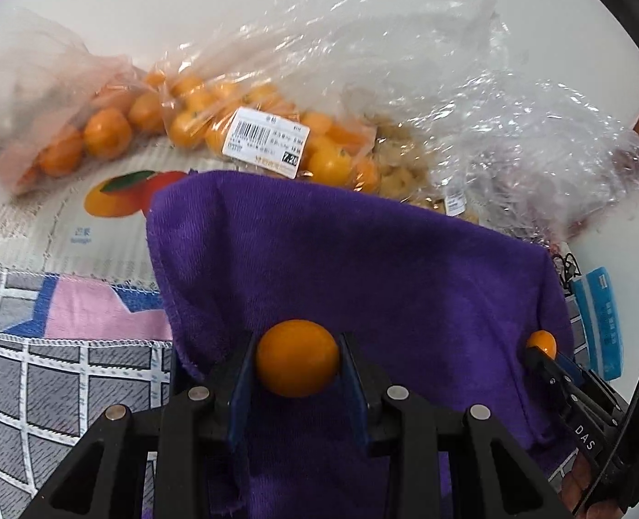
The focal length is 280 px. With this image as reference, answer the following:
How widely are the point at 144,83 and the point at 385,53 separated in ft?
0.626

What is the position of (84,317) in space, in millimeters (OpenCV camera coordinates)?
(-120, 29, 106)

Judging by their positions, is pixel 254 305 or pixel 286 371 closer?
pixel 286 371

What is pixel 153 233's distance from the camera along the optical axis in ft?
0.347

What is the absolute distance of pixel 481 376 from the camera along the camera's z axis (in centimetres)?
16.6

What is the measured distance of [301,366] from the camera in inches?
3.90

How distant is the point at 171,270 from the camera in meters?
0.098

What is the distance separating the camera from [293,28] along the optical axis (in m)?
0.136

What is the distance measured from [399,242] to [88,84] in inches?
8.96

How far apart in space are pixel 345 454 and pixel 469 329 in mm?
125

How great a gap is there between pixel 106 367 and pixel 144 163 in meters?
0.143

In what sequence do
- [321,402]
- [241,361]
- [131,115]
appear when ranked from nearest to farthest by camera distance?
[241,361] < [321,402] < [131,115]

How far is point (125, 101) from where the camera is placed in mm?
154

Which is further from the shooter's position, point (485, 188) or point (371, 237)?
point (485, 188)

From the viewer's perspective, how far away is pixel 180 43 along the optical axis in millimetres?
156

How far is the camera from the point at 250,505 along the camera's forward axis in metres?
0.088

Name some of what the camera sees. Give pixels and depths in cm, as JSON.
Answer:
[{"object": "purple terry towel", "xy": [393, 281], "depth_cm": 17.6}, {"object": "round orange fruit", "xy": [297, 357], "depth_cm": 10.0}, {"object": "white barcode label", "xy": [266, 142], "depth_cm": 17.3}]

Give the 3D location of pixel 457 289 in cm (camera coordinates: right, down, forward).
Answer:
(10.5, 2.2, 19.5)
